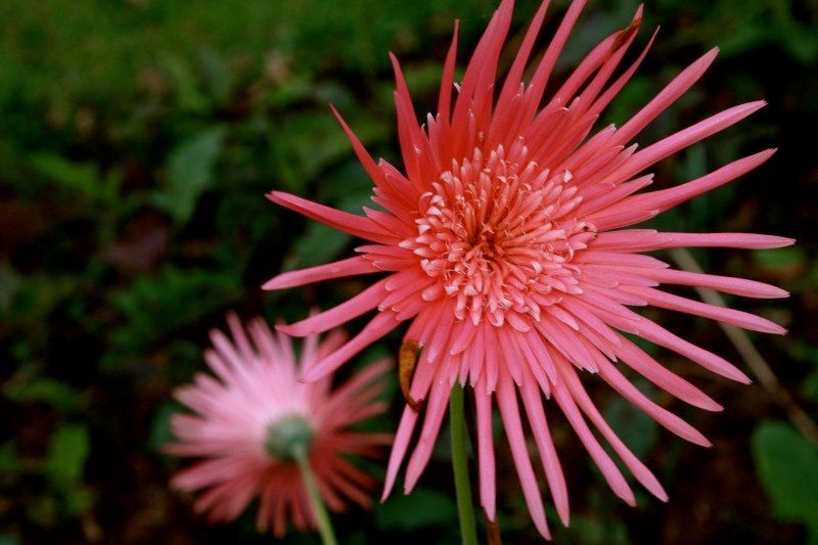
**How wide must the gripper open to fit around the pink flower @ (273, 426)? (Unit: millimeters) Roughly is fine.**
80 millimetres

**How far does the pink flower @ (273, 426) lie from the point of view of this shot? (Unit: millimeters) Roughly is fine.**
428 millimetres

